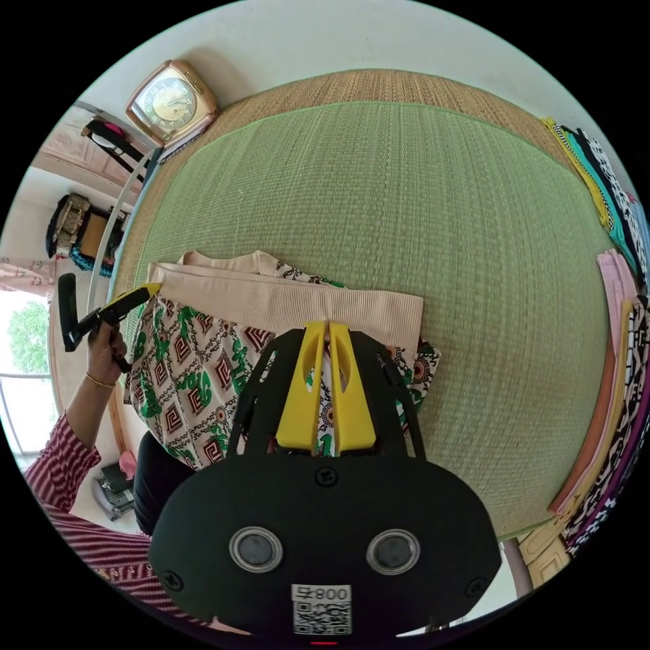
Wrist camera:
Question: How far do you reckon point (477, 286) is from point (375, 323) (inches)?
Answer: 5.5 in.

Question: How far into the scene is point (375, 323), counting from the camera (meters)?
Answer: 0.209 m.

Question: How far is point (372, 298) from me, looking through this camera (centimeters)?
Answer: 21.2 cm.

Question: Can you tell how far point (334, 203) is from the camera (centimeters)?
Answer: 24.6 cm.

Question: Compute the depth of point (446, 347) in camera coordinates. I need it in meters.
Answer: 0.197 m.

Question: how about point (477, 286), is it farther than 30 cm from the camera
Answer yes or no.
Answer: No.

